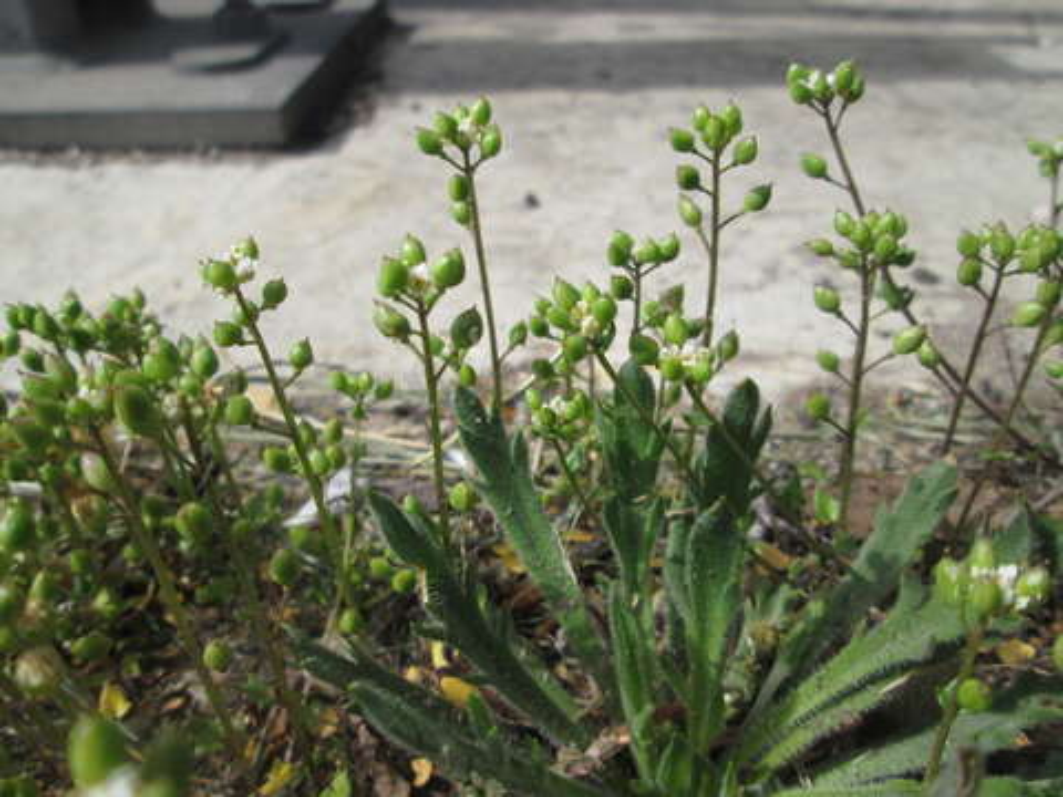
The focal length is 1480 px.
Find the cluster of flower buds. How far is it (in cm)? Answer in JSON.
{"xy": [991, 583], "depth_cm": 12.2}
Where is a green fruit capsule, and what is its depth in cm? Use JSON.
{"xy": [94, 751], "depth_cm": 9.4}
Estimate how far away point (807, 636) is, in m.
0.167
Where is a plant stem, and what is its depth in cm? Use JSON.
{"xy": [169, 594], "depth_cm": 15.1}
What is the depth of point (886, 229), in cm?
16.1
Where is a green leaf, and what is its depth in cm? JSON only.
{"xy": [530, 528], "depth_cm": 17.1}
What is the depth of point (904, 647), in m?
0.157
